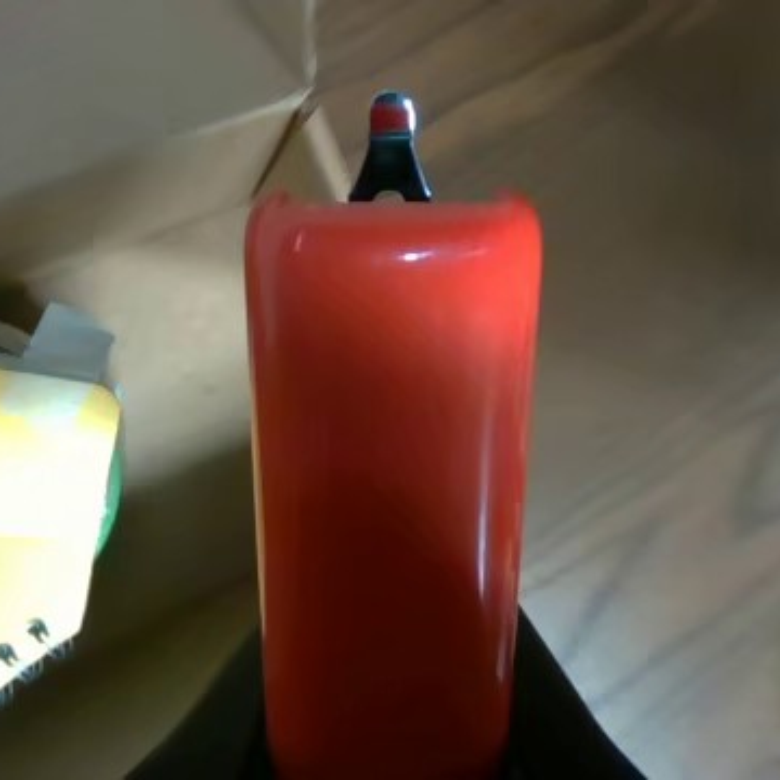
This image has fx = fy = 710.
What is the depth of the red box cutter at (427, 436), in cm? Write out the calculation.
Physical span ~ 2.2 cm
Edge pixels: (256, 436), (527, 436)
Apparent span = 527 - 256 = 271 px
Depth = focal length * physical span / apparent span = 710 * 2.2 / 271 = 5.8 cm
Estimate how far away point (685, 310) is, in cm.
31.8
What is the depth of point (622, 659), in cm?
32.1
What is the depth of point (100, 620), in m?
0.252
